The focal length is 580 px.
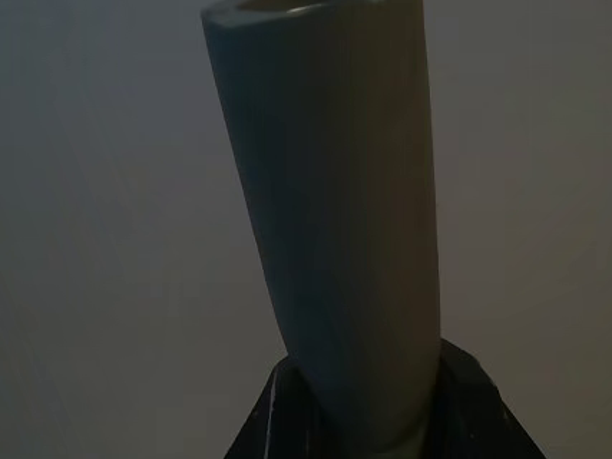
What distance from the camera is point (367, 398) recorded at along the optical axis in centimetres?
7.6

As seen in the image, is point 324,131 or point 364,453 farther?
point 364,453

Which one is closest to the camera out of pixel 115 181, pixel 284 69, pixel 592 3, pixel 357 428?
pixel 284 69

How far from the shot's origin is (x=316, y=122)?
0.058 meters

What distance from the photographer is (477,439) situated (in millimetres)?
69

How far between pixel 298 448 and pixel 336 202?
3.0 cm

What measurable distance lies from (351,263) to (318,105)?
1.8 cm

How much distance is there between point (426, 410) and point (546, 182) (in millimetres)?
407

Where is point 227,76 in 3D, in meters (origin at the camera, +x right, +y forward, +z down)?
(-0.008, 0.061, -0.016)

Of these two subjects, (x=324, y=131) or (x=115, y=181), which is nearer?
(x=324, y=131)

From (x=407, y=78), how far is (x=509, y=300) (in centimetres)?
47.8

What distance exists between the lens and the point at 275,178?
0.204 ft

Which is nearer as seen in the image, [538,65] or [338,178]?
[338,178]

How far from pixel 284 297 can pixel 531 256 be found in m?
0.449

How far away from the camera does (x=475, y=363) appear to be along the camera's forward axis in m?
0.082

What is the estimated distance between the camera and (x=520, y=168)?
44.4cm

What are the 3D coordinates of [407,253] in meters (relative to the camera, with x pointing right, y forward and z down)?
(0.012, 0.067, 0.003)

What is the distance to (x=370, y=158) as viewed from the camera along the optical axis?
6.0 cm

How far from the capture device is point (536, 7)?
1.285 feet

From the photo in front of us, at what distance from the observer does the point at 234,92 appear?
61 millimetres

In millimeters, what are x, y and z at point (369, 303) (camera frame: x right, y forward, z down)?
(7, 68, 9)

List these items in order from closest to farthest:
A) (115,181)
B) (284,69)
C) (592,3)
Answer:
1. (284,69)
2. (592,3)
3. (115,181)
